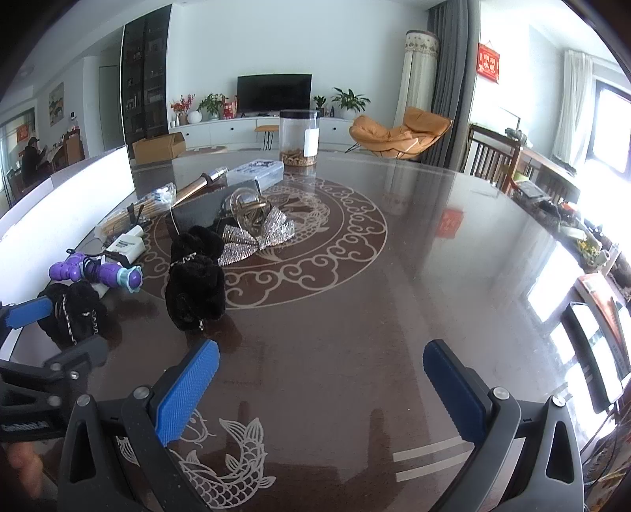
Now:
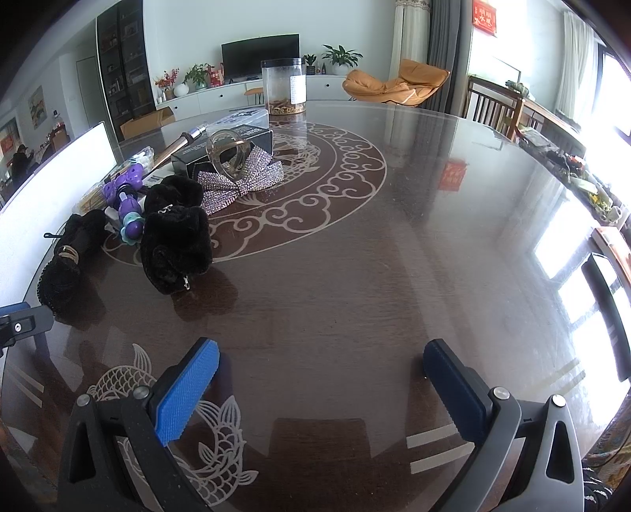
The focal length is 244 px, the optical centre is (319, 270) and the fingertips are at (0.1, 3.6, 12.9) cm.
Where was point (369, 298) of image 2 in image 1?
[367, 348]
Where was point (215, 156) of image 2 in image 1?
[239, 214]
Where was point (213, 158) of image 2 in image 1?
[237, 215]
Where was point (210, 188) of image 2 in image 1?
[233, 240]
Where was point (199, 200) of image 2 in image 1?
[221, 250]
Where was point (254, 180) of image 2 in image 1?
[271, 237]
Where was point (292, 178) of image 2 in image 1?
[305, 237]
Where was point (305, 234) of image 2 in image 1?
[317, 292]
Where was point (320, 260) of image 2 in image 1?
[329, 315]
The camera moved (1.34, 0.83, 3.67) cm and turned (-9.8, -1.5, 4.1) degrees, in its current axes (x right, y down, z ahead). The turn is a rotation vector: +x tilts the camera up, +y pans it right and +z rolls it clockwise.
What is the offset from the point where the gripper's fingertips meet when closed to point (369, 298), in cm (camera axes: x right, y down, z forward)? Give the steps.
Same point in image 1: (367, 348)
Lens distortion: small
Corrected for the turn = (367, 348) rotated by (9.8, 1.5, -4.1) degrees = (376, 301)
Disparity in x = 376 - 369 = 7 px, too small to triangulate
Estimated depth: about 13.7 cm
Right of the camera = (x - centre x) * depth / focal length = (369 - 319) * 13.7 / 244 = 2.8 cm
Down from the camera = (y - centre y) * depth / focal length = (298 - 270) * 13.7 / 244 = 1.6 cm
Offset = (right, down, depth) - fingertips = (2.8, 1.6, 13.7) - (0.1, 3.6, 12.9) = (2.7, -2.0, 0.8) cm
Would the fingertips close on that exact spot? maybe
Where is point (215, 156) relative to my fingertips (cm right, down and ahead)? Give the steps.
Same point in image 1: (239, 214)
Lens distortion: too large to triangulate
Estimated depth: about 17.1 cm
Right of the camera: about -8.6 cm
Down from the camera: about -9.4 cm
Offset = (right, down, depth) - fingertips = (-8.6, -9.4, 17.1) - (0.1, 3.6, 12.9) = (-8.7, -13.0, 4.2) cm
Would the fingertips close on that exact spot? no
